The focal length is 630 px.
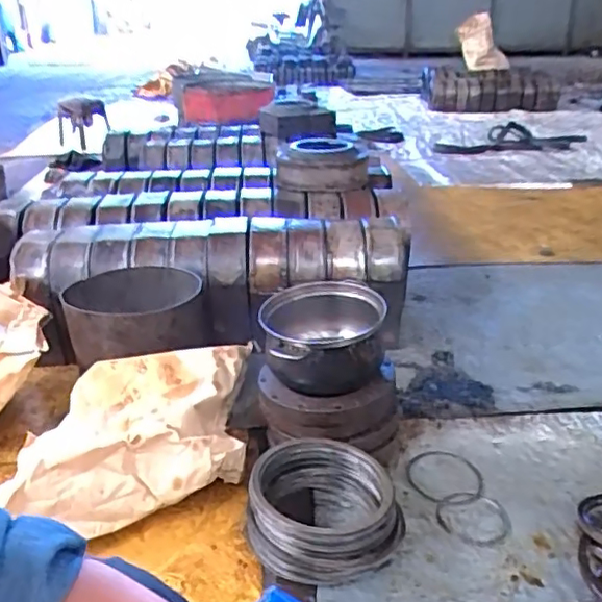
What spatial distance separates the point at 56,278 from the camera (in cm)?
150.2

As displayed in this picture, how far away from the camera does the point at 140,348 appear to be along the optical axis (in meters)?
1.200

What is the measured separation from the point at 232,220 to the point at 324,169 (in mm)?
499

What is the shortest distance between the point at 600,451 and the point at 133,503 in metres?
0.836

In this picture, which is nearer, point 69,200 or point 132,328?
point 132,328

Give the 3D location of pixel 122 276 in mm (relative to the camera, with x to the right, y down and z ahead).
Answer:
(-399, -55, 1412)

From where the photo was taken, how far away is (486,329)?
5.618 feet

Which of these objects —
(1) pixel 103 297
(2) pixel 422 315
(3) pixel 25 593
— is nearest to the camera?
(3) pixel 25 593

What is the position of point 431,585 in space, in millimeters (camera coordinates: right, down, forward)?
(186, 404, 897)

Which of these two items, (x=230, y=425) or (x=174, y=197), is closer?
(x=230, y=425)

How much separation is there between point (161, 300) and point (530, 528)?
0.805 metres

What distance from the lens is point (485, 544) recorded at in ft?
3.183

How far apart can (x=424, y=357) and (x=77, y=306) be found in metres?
0.779

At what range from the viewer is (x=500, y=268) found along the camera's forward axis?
6.627ft

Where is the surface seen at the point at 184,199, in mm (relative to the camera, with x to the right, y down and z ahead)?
(-359, -314, 1954)

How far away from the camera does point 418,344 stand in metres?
1.575

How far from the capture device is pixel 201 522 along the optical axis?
1026 millimetres

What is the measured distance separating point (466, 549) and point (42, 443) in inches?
30.97

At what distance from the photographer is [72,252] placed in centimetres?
153.1

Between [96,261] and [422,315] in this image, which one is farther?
[422,315]

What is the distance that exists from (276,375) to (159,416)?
0.209 m

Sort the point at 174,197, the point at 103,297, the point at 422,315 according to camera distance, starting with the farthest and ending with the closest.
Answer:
the point at 174,197
the point at 422,315
the point at 103,297

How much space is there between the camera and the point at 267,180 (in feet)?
7.417
